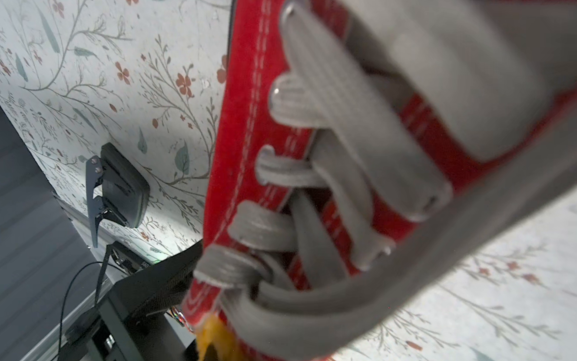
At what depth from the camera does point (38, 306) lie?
0.533 m

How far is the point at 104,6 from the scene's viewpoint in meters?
0.155

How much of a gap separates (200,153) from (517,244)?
0.515 ft

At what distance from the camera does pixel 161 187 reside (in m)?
0.241

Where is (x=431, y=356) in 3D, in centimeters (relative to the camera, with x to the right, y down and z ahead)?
(7.9, 9.4, 18.1)

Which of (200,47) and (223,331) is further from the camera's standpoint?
(200,47)

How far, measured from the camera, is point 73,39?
0.187m

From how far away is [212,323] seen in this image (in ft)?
0.283

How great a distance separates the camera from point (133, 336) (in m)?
0.123

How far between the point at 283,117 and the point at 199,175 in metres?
0.140

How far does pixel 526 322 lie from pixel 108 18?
9.71 inches

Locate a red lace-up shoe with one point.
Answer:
(237,117)

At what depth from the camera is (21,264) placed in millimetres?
483

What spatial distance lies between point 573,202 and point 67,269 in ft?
2.509

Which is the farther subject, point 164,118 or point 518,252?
point 164,118

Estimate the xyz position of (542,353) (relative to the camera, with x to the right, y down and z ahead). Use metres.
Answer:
(0.103, 0.068, 0.142)

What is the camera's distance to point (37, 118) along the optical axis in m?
0.313

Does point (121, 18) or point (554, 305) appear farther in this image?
point (121, 18)
